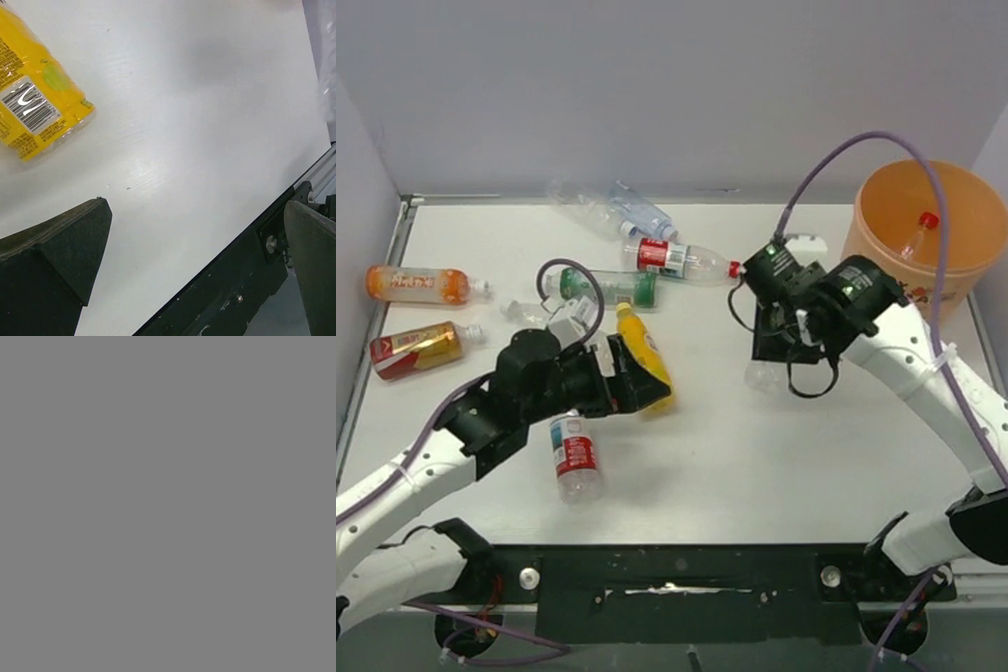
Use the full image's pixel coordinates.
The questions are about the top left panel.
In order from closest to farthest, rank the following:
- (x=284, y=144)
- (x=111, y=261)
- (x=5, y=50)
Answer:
1. (x=5, y=50)
2. (x=111, y=261)
3. (x=284, y=144)

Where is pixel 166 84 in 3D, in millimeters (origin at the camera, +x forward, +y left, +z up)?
(368, 1, 100)

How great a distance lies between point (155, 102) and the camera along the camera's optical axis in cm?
35.7

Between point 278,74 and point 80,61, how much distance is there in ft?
1.225

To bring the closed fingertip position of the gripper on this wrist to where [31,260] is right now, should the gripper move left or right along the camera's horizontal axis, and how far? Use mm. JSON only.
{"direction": "left", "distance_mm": 52}

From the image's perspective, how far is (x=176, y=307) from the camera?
0.366 meters

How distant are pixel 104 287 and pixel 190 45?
30.7 cm

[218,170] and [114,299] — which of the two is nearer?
[114,299]

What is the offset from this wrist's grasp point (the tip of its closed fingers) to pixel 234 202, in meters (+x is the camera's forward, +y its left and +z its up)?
(0.293, -0.085, -0.033)

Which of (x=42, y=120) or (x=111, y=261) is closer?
(x=42, y=120)

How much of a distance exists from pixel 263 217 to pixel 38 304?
44.2cm

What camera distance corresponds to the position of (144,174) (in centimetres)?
34.4

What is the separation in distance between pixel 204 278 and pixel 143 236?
0.117m

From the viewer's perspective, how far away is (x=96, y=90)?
1.024 feet

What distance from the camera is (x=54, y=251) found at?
0.334ft

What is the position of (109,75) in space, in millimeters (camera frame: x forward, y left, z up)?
(322, 59, 95)

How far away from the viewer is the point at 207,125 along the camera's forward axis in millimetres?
411

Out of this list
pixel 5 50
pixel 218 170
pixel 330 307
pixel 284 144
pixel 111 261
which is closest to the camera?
pixel 330 307

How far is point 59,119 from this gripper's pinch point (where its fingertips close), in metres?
0.121

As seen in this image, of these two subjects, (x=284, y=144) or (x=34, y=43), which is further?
(x=284, y=144)

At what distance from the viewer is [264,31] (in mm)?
509

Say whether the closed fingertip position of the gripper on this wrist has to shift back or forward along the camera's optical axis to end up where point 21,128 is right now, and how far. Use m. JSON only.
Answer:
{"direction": "forward", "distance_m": 0.063}

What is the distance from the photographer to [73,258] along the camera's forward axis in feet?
0.378

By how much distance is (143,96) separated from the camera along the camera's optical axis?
1.139 feet

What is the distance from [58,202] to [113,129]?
9.0cm

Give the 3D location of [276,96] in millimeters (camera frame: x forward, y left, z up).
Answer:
(524, -193, 128)

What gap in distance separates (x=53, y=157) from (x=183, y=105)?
17.2cm
